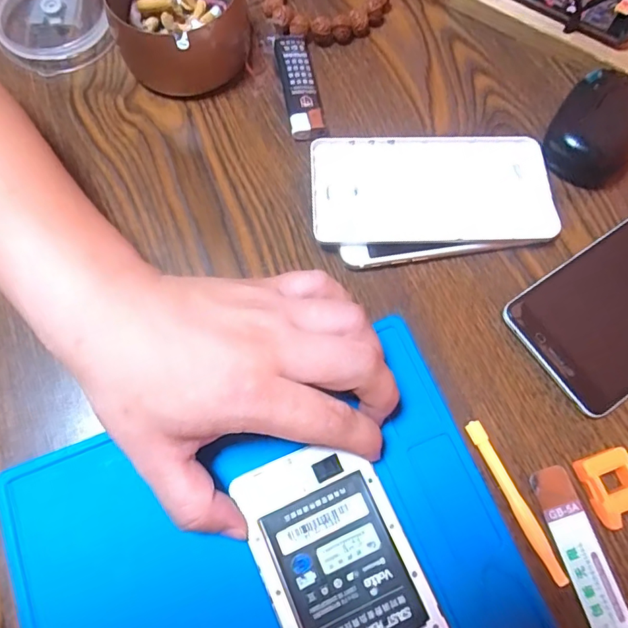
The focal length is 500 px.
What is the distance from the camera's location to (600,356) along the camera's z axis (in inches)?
10.74

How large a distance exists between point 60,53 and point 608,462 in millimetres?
419

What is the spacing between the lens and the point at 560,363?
0.891 feet

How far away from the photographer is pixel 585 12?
0.329 meters

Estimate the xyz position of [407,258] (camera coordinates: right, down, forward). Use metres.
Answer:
(0.055, -0.033, 0.292)

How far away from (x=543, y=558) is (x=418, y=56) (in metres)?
0.322

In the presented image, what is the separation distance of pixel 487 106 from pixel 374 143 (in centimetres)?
9.3

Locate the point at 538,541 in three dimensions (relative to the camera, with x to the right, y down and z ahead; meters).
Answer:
(0.111, 0.113, 0.245)

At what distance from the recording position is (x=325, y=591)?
0.234m

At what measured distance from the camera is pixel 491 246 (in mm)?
295

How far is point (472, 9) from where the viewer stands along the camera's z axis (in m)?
0.362

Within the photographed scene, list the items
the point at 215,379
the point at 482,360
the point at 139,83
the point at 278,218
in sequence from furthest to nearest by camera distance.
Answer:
the point at 139,83, the point at 278,218, the point at 482,360, the point at 215,379

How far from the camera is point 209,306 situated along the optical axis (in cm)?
23.5

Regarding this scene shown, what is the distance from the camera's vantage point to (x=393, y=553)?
23.7cm

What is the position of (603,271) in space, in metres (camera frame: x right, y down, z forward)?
(0.170, -0.025, 0.290)

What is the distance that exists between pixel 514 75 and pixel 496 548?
305mm

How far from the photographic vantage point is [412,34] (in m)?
0.356

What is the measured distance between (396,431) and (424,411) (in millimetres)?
19

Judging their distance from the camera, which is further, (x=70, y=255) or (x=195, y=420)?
(x=70, y=255)

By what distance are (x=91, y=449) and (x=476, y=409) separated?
0.672ft

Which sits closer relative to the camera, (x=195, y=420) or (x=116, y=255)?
(x=195, y=420)

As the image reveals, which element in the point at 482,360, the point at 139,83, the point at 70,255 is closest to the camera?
the point at 70,255

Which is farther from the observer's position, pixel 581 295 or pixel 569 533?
pixel 581 295
